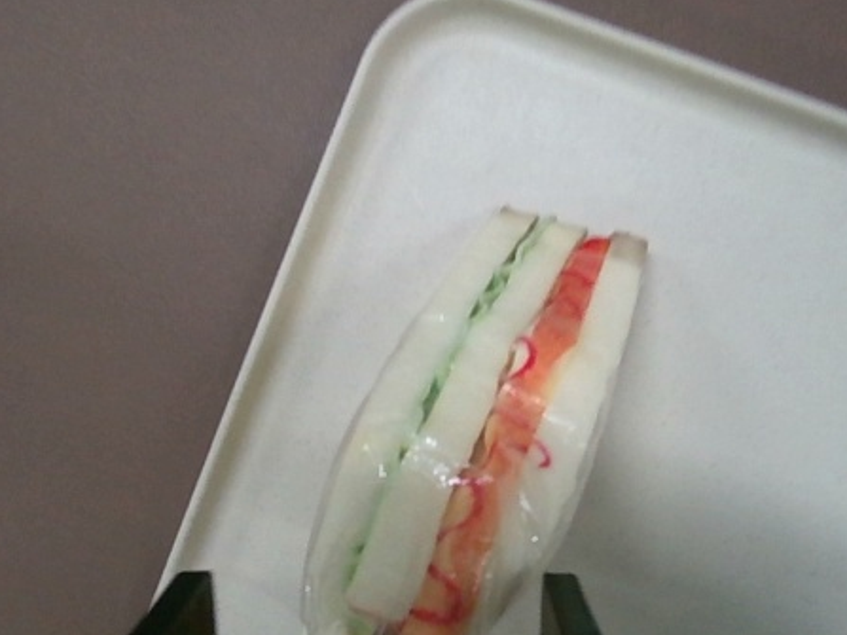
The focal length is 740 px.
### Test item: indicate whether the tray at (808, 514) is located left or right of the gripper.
Right.

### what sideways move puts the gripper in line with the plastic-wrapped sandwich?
1.8 centimeters to the right.

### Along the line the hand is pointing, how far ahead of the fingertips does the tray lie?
5.4 centimeters.

